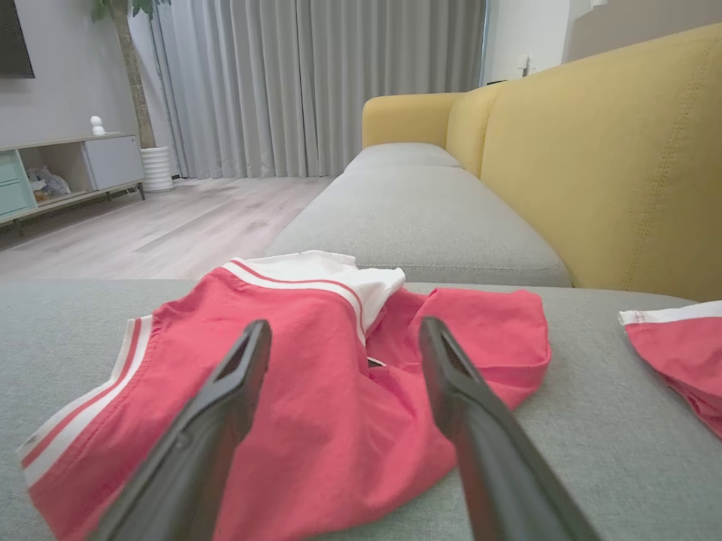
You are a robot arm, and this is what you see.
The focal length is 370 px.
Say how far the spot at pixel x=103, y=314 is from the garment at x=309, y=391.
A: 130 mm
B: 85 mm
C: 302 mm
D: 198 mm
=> C
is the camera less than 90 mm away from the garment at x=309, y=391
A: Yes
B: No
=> B
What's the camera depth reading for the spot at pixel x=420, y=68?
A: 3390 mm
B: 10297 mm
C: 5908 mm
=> A
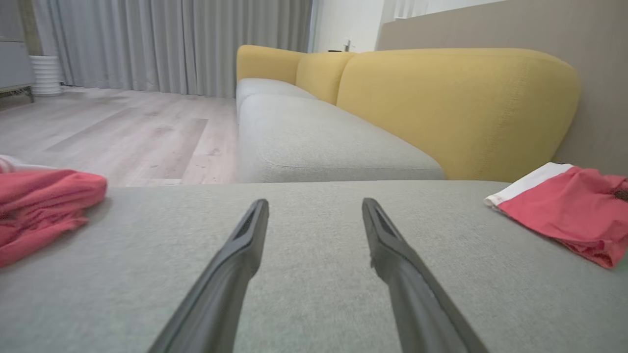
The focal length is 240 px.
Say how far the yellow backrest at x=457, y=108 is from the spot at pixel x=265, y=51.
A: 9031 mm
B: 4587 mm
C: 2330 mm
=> C
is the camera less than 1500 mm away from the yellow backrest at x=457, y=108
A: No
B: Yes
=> B
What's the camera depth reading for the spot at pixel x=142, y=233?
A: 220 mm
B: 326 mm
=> A
